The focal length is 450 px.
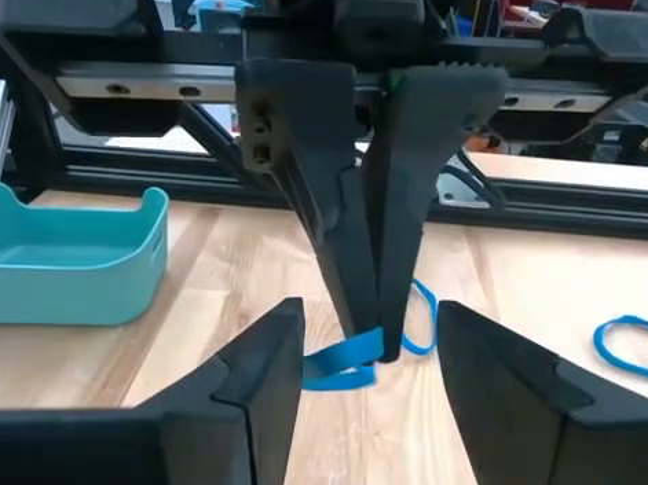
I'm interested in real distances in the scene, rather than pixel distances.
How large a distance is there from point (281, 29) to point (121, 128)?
0.222ft

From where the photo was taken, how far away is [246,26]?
11.9 cm

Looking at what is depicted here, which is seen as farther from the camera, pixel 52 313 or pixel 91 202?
pixel 91 202

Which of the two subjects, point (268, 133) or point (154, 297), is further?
point (154, 297)

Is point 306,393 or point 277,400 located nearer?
point 277,400

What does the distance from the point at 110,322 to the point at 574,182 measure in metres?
0.503

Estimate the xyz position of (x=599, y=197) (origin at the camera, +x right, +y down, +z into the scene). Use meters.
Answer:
(0.288, -0.048, 0.459)

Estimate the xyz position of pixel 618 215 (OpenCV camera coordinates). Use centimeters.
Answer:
(29.2, -2.7, 43.4)

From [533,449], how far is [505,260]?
0.349 m

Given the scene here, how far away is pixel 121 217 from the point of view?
13.77 inches

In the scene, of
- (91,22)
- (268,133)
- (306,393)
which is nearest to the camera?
(91,22)

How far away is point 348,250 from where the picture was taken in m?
0.116

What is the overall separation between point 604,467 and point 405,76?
0.094 meters

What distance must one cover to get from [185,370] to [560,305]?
0.917 feet

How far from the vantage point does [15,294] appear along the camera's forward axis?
0.272 metres

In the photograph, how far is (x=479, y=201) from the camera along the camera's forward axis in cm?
43.1

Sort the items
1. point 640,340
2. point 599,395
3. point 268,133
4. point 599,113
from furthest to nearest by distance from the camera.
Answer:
point 640,340 > point 599,113 > point 268,133 > point 599,395

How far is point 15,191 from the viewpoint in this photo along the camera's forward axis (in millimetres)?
418

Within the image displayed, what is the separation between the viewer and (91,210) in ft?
1.144

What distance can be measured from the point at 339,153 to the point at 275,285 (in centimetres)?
24.1

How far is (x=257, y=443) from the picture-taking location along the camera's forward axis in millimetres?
65

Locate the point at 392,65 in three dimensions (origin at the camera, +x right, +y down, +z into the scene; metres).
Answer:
(0.020, -0.052, 0.130)

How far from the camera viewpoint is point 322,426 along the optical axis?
0.814ft
